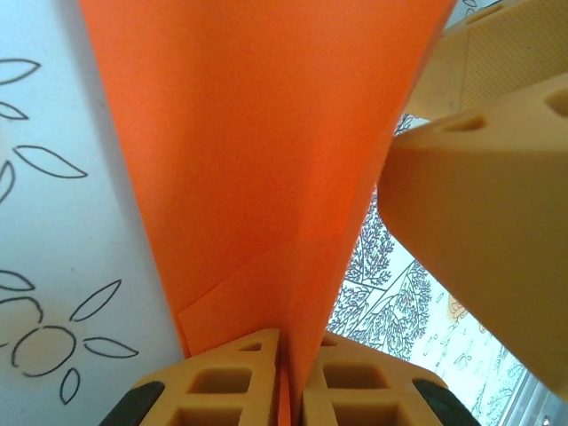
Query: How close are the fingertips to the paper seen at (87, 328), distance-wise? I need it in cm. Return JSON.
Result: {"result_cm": 4.9}
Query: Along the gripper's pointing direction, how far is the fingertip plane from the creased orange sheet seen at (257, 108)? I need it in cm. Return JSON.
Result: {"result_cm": 0.5}
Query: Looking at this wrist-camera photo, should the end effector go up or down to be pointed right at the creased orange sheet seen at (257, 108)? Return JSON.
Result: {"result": "up"}
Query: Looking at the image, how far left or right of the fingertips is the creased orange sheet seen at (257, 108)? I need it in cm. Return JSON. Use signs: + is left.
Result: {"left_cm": 0.7}
